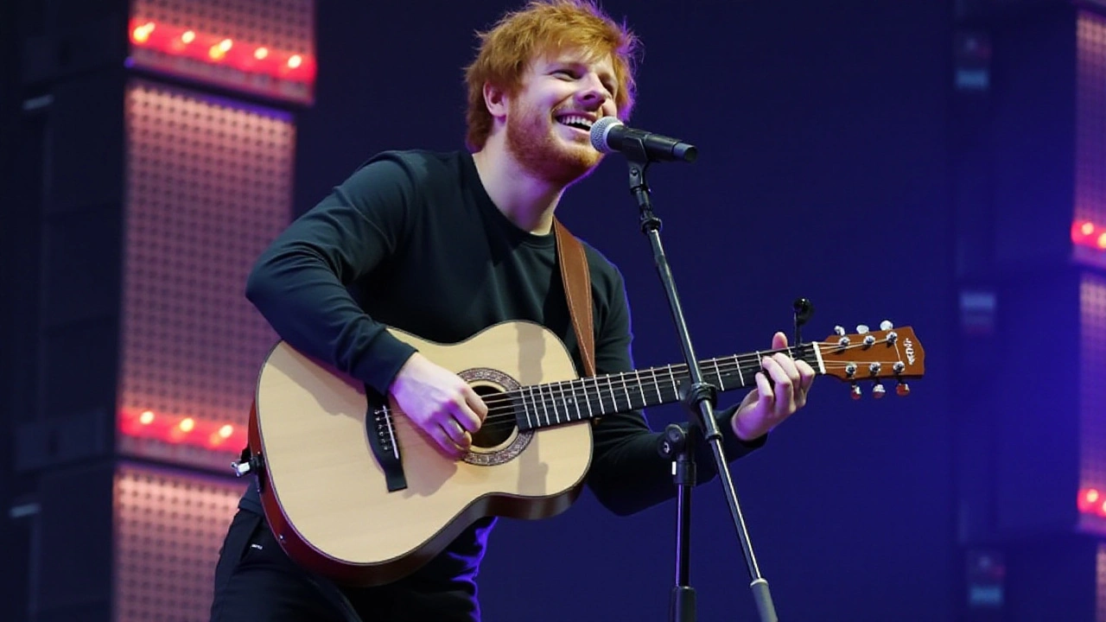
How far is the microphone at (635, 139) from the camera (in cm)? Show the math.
Opposite edges: (591, 126), (693, 160)
Real size across the line of sight ≈ 19.9 cm
Apparent size = √((693 - 591)² + (160 - 126)²) = 108 px
Focal length ≈ 3280 px
Distance = focal length · real size / apparent size = 3280 · 19.9 / 108 = 604.4 cm
